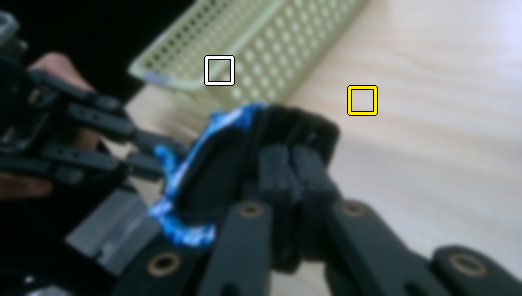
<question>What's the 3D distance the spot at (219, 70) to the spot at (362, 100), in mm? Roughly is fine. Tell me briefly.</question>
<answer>It's about 126 mm.</answer>
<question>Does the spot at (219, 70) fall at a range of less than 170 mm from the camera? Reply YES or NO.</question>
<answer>NO.</answer>
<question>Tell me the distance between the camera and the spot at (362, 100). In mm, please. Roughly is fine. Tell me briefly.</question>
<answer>Looks like 235 mm.</answer>
